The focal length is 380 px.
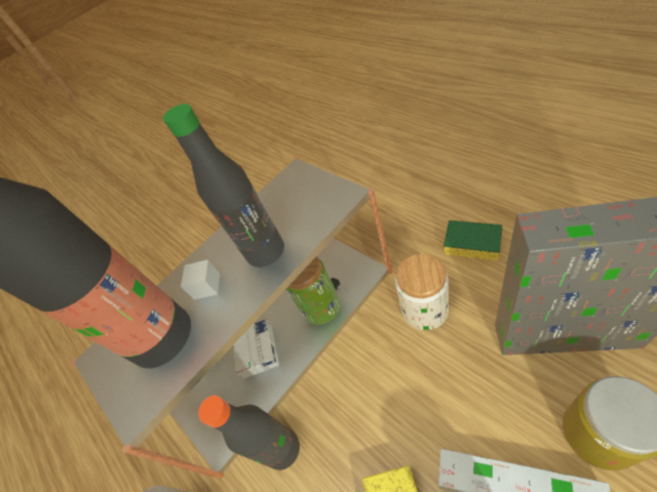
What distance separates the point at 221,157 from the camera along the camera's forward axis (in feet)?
1.373

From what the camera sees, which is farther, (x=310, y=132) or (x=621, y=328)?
(x=310, y=132)

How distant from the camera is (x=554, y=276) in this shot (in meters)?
0.423

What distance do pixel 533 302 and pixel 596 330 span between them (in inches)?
5.26

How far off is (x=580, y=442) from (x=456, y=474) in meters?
0.157

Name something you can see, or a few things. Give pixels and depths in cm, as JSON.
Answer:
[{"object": "bottle", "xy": [226, 191], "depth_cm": 42.7}, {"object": "jar", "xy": [613, 423], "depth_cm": 42.5}, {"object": "box", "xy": [505, 477], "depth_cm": 48.5}]

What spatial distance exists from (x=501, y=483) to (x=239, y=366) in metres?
0.420

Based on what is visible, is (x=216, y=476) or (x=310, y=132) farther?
(x=310, y=132)

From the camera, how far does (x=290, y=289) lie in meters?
0.615

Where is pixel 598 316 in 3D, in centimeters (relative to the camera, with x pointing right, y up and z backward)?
(34.6, -9.0, -49.0)

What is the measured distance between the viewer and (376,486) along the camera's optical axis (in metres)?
0.511

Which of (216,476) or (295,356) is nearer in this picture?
(216,476)

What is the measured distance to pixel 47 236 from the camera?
0.323m

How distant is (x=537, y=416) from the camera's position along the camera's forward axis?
0.545 metres

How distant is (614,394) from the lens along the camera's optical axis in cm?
44.1

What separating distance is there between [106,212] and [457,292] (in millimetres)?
988

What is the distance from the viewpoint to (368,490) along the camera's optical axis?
0.511 m

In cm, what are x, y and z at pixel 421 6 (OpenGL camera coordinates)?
(33.7, 87.0, -139.3)
